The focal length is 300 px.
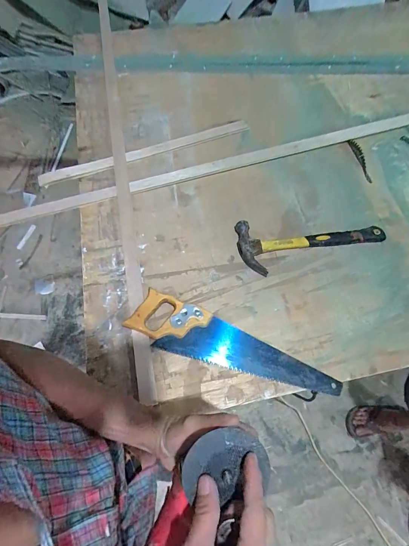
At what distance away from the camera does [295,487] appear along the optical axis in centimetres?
115.1

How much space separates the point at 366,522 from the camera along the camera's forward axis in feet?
3.648

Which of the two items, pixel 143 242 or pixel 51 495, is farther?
pixel 143 242

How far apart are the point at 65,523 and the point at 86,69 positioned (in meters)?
1.234

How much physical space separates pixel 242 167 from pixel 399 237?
40.1cm

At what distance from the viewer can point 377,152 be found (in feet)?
2.553

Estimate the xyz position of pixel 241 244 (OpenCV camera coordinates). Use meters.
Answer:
(0.079, -0.061, 0.645)

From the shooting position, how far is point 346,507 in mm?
1127

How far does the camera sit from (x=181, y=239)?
2.211 ft

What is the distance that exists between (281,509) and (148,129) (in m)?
1.380

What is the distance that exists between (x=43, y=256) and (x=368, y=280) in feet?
5.294

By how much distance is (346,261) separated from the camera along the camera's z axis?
2.147 ft

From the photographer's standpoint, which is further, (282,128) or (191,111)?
(191,111)

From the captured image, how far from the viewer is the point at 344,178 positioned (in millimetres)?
738

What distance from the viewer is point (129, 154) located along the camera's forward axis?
2.516 ft

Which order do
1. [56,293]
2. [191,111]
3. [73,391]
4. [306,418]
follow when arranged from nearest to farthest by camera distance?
[73,391] → [191,111] → [306,418] → [56,293]

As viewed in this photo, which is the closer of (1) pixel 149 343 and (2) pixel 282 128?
(1) pixel 149 343

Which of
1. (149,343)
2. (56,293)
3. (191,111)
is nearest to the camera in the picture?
(149,343)

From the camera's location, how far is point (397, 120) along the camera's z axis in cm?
81.8

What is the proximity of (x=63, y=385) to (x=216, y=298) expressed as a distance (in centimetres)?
32.6

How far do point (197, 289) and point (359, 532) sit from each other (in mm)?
1191

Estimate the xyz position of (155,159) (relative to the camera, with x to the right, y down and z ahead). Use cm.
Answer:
(-12.5, -29.0, 76.6)

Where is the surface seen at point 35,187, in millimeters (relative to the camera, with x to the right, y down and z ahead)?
(-1003, -510, 1779)
